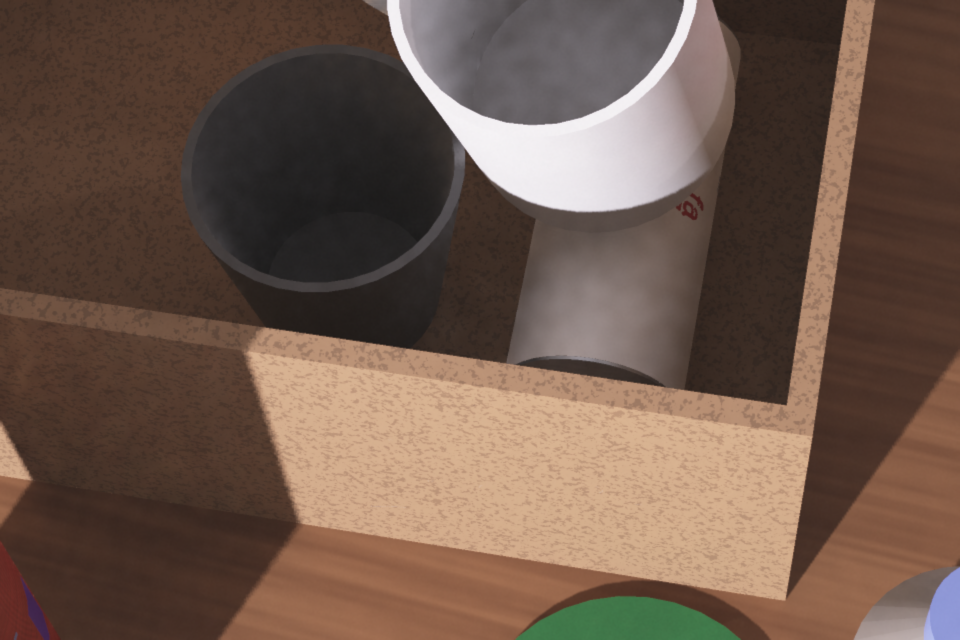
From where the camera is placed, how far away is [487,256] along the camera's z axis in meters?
0.787

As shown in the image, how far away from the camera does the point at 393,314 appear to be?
28.85 inches

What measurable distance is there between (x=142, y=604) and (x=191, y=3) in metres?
0.212

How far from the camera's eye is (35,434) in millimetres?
729

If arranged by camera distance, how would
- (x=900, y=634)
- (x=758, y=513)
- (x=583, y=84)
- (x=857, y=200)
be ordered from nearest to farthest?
1. (x=900, y=634)
2. (x=758, y=513)
3. (x=583, y=84)
4. (x=857, y=200)

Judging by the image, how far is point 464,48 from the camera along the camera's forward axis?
71.3cm

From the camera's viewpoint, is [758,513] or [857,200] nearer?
[758,513]

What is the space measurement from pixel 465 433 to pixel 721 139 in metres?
0.118

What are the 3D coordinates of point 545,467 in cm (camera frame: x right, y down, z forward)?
(1.8, 4.0, 67.8)

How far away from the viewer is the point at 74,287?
0.790m

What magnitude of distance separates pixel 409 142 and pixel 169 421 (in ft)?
0.384

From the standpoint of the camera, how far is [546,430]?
0.655 meters

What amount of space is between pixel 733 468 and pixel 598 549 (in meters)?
0.083

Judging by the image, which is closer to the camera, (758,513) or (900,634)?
(900,634)

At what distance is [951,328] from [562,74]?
0.489 feet

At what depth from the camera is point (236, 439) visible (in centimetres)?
70.2

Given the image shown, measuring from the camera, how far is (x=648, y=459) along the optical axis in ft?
2.165

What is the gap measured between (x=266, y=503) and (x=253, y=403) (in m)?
0.074

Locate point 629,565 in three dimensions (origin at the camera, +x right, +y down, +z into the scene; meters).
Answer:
(0.044, 0.072, 0.733)

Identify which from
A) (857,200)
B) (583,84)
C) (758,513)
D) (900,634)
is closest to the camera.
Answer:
(900,634)

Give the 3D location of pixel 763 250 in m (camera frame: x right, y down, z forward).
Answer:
(0.089, -0.022, 0.783)

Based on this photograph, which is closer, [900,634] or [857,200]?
[900,634]

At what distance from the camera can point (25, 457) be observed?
0.747 m
